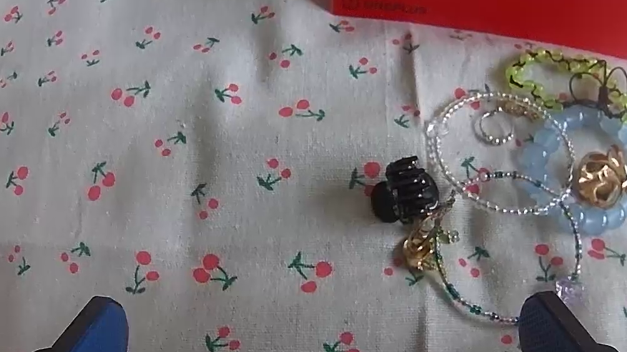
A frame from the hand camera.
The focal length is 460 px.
In this photo, which edge of the black hair clip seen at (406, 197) faces toward the gold charm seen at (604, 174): left or right? -> Right
If the gold charm were shoved to the left across the picture, would it head toward the edge or the middle? -> The middle
